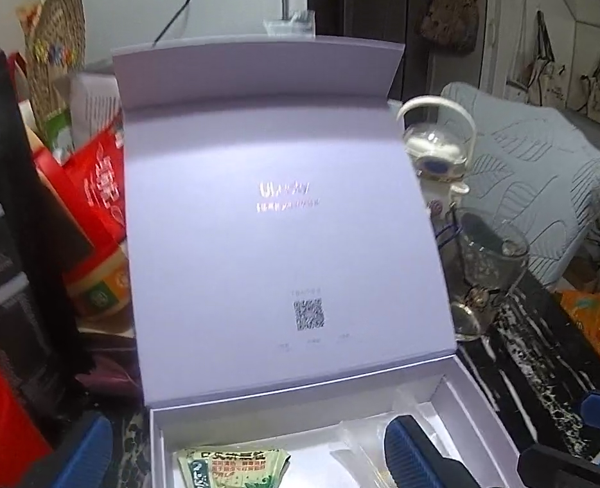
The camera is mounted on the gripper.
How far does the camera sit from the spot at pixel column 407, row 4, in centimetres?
254.7
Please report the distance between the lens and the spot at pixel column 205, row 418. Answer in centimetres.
22.7
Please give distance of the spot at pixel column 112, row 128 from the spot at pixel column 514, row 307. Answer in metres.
0.497
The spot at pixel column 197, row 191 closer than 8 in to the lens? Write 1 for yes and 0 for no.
0
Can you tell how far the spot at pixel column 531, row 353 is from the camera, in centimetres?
35.8
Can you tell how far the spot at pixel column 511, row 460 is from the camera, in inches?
8.0
